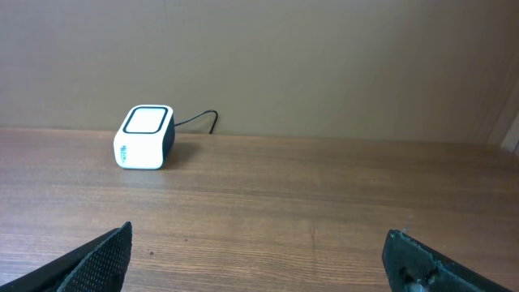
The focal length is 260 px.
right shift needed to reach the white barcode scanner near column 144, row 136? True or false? false
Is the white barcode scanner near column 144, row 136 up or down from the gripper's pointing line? down
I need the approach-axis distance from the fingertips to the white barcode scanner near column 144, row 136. 0.365 m
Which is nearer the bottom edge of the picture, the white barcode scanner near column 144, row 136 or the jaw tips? the jaw tips
